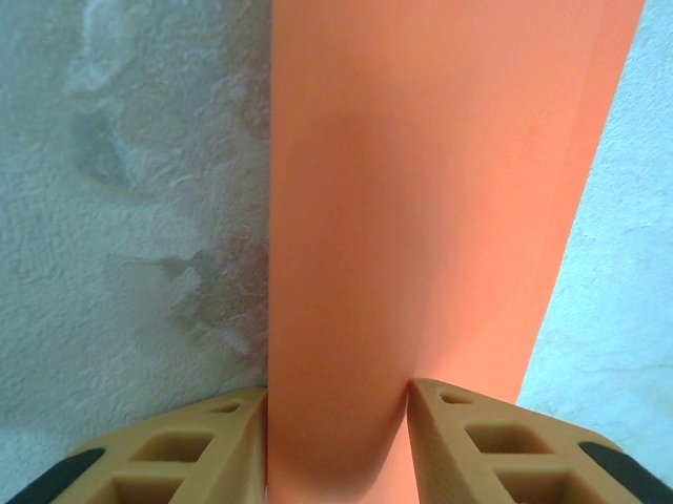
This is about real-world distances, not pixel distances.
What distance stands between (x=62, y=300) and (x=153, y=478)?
31 mm

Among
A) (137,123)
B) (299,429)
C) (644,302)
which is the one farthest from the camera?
(644,302)

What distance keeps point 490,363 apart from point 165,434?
8.8cm

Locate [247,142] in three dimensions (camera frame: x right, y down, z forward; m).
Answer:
(-0.014, -0.018, 0.068)

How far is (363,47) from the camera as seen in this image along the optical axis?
6.4cm

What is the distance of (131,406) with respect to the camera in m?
0.078

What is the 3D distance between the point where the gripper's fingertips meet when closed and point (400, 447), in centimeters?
2.6

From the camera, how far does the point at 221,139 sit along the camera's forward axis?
0.066 m

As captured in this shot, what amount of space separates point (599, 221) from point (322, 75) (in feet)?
0.334

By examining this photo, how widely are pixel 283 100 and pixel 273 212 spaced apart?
0.018 metres

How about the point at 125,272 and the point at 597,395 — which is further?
the point at 597,395

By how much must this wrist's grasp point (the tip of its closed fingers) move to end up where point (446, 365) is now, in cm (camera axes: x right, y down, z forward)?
(2.9, -0.4, 1.2)

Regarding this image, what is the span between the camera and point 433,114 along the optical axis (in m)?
0.074

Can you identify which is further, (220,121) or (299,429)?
(299,429)

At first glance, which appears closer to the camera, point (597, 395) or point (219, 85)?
point (219, 85)

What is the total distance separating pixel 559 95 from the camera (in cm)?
9.0

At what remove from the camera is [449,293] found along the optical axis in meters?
0.094

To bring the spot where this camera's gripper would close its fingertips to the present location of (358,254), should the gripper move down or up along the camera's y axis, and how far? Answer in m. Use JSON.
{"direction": "up", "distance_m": 0.033}

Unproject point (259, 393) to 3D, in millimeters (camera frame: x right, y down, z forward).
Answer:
(-15, 30, 85)

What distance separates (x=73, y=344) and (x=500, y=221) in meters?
0.089

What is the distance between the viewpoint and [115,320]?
70mm

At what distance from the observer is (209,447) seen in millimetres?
65

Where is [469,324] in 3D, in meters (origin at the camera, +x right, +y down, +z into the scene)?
(0.035, 0.019, 0.103)

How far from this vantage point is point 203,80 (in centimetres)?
6.2

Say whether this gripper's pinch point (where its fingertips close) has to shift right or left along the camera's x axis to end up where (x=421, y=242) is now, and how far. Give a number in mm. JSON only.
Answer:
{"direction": "right", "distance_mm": 17}

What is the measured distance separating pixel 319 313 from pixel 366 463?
0.041 m

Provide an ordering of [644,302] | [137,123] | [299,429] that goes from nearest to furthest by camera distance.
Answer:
[137,123]
[299,429]
[644,302]
